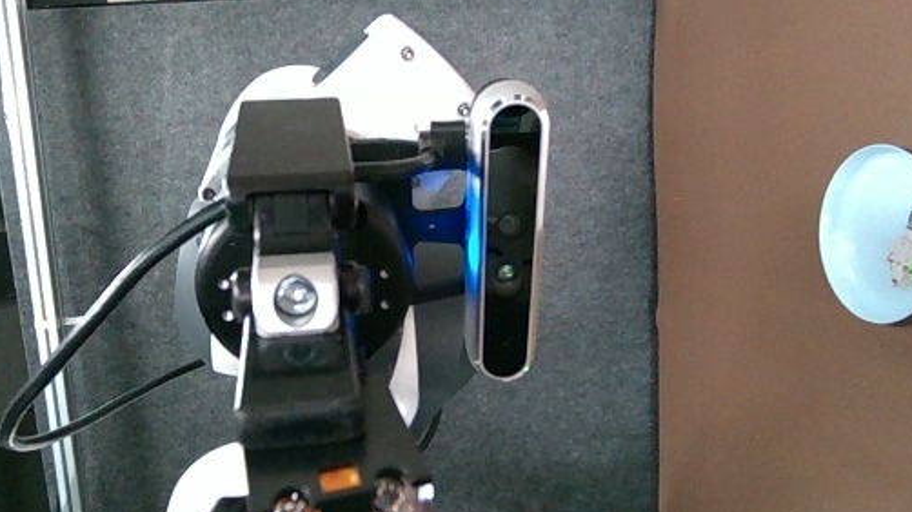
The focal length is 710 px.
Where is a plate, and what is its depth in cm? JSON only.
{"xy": [876, 186], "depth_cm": 72.3}
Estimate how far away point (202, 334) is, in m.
0.305
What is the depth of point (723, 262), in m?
1.106
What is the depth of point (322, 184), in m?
0.147
